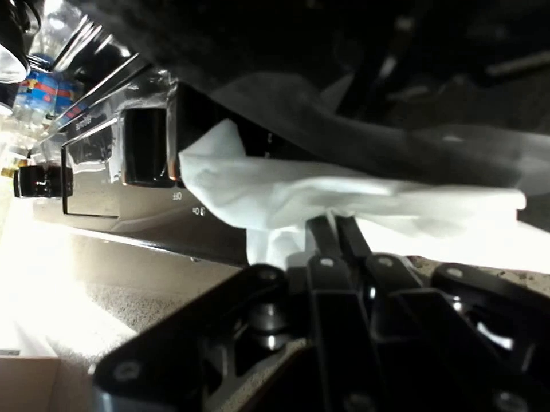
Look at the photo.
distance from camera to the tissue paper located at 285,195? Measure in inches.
Around 7.0 inches

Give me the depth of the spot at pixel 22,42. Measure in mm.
Around 602 millimetres

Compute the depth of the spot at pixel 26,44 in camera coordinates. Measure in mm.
Around 652 millimetres

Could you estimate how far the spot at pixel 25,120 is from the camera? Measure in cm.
Around 96.4 centimetres

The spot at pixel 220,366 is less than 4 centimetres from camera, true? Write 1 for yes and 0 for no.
0

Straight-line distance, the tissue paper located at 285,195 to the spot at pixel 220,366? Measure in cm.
Around 8.8 centimetres

